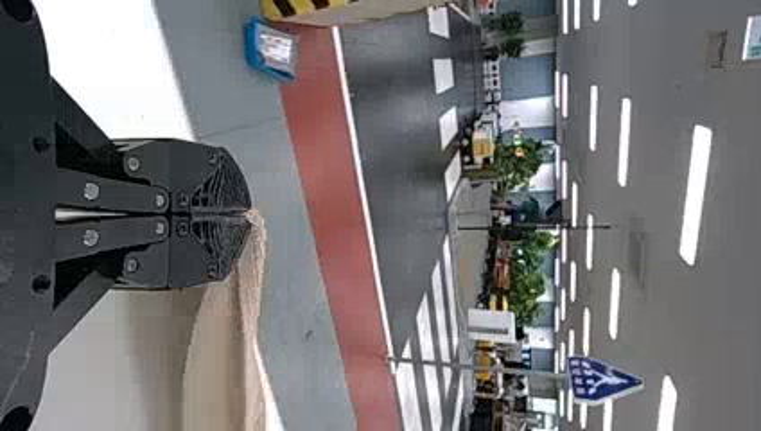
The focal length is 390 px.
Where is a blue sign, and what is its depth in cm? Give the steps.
Position in the image: (600, 383)
Edge pixels: (571, 381), (641, 381)
Apparent size = 641 - 571 = 70 px
Physical size ≈ 50.4 cm
Distance = focal length · physical size / apparent size = 390 · 50.4 / 70 = 280.8 cm
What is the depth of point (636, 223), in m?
5.143
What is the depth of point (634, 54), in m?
5.053
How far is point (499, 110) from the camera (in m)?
11.233
